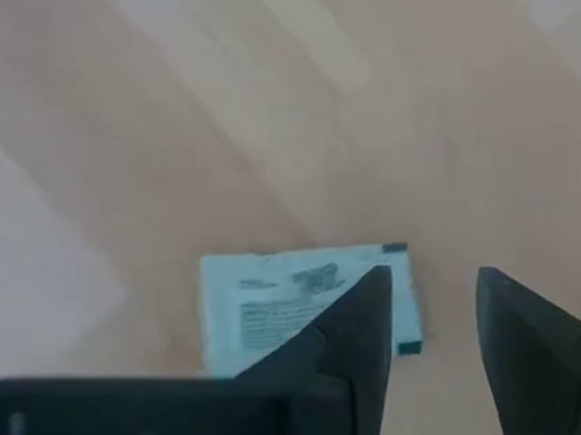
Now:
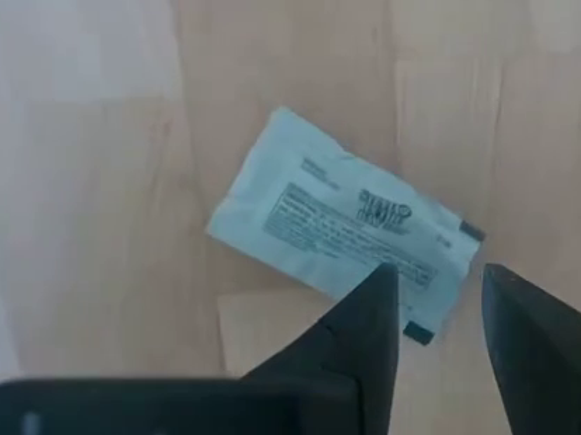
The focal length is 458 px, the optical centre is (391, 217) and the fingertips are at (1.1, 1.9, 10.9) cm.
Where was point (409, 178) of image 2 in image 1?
[320, 242]
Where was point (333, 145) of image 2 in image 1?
[252, 257]
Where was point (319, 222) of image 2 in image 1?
[276, 318]
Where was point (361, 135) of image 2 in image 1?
[265, 236]
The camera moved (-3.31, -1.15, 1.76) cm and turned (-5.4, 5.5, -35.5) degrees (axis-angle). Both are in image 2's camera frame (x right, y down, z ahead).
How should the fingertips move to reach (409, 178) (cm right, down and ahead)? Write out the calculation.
In image 1: (320, 242)
Lens distortion: small
With the camera's turn undone = (320, 242) rotated by (5.4, -5.5, 35.5) degrees = (288, 141)
Parallax in x = 288 − 409 = -121 px
Pixels from centre = 288 − 391 = -103 px
Depth = (focal length × move right − pixels from centre × move ahead) ÷ parallax = (458 × (-3.31) − (-103) × 1.76) ÷ (-121) = (-1515.98 − (-181.28)) ÷ (-121) = -1334.7 ÷ (-121) = 11.0 cm
Right of the camera = (x − centre x) × depth ÷ focal length = (409 − 391) × 11.0 ÷ 458 = 0.4 cm
Down from the camera = (y − centre y) × depth ÷ focal length = (178 − 217) × 11.0 ÷ 458 = -0.9 cm
From the fingertips = (right, down, depth) − fingertips = (0.4, -0.9, 11.0) − (1.1, 1.9, 10.9) = (-0.7, -2.8, 0.1) cm
Between the fingers? no
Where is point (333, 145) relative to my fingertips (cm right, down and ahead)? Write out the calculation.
In image 1: (252, 257)
Lens distortion: small
With the camera's turn undone = (252, 257) rotated by (5.4, -5.5, 35.5) degrees = (220, 112)
Parallax in x = 220 − 333 = -113 px
Pixels from centre = 220 − 391 = -171 px
Depth = (focal length × move right − pixels from centre × move ahead) ÷ parallax = (458 × (-3.31) − (-171) × 1.76) ÷ (-113) = (-1515.98 − (-300.96)) ÷ (-113) = -1215.02 ÷ (-113) = 10.8 cm
Right of the camera = (x − centre x) × depth ÷ focal length = (333 − 391) × 10.8 ÷ 458 = -1.4 cm
Down from the camera = (y − centre y) × depth ÷ focal length = (145 − 217) × 10.8 ÷ 458 = -1.7 cm
From the fingertips = (right, down, depth) − fingertips = (-1.4, -1.7, 10.8) − (1.1, 1.9, 10.9) = (-2.5, -3.6, -0.1) cm
Between the fingers? no
